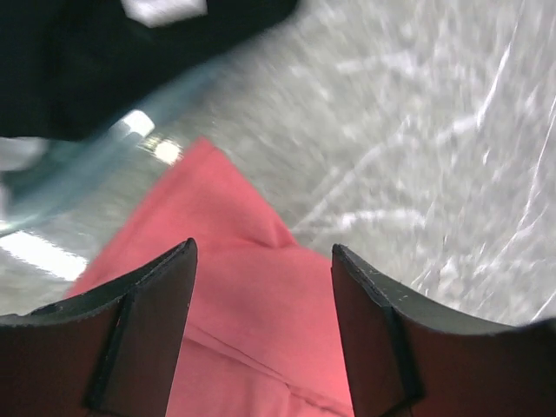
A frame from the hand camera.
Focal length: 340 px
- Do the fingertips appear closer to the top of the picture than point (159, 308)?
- yes
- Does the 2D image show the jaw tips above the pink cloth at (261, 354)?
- yes
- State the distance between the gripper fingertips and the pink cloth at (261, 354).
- 15.7 cm
